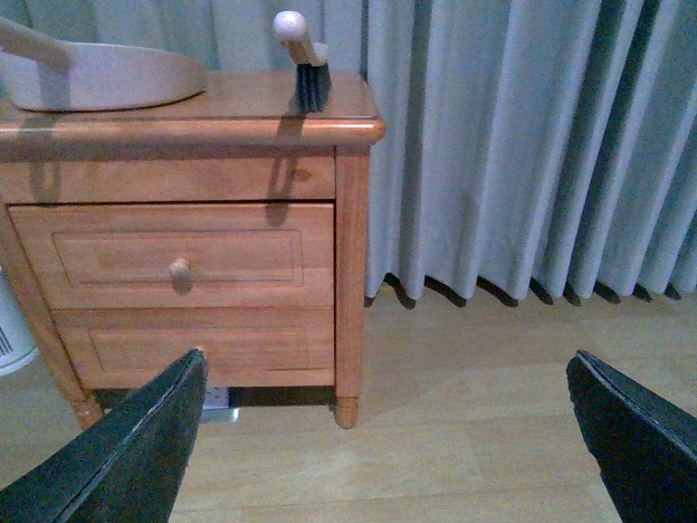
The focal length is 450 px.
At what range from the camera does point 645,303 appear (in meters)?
1.083

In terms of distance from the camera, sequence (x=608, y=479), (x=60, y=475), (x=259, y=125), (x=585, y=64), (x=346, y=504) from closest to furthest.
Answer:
(x=60, y=475), (x=608, y=479), (x=259, y=125), (x=346, y=504), (x=585, y=64)

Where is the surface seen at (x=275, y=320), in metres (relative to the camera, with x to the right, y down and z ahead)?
(-0.097, 0.078, 0.589)

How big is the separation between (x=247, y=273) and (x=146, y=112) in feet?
0.697

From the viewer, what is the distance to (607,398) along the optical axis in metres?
0.086

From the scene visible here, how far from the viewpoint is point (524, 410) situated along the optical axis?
0.799 metres

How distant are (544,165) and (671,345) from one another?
514 millimetres

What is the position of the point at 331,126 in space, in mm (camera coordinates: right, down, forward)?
(-18, -140, 465)

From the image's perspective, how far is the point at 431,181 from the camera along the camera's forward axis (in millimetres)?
863

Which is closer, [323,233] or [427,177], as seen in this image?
[323,233]

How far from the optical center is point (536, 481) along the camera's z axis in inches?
26.37

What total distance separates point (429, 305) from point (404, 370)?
239 millimetres

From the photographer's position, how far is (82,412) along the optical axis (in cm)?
64.6

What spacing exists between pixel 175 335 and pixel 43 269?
177 mm

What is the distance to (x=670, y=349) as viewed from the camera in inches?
37.48

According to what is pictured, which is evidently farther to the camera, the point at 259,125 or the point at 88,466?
the point at 259,125

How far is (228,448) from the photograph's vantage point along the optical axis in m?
0.698

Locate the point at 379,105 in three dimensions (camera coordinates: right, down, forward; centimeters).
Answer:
(5.4, -27.7, 79.0)

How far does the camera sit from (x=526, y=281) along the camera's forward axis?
0.964m

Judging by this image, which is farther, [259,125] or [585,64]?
[585,64]

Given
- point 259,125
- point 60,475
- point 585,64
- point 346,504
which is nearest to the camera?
point 60,475

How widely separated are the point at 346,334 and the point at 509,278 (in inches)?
20.34

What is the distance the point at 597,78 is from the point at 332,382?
681mm
